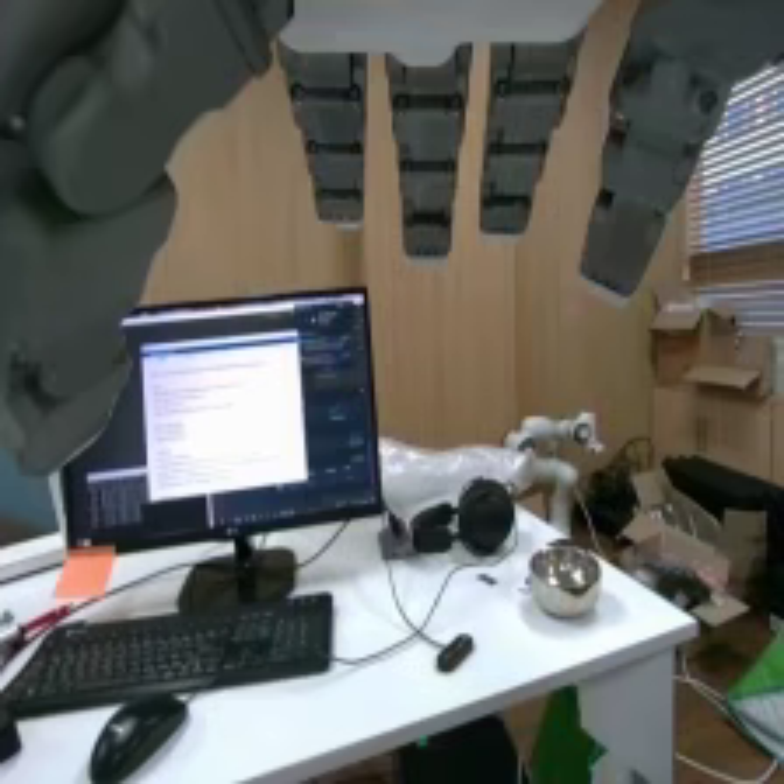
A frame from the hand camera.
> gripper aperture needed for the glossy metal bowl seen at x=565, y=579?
~0.11 metres
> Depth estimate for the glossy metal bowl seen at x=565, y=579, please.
~0.75 metres
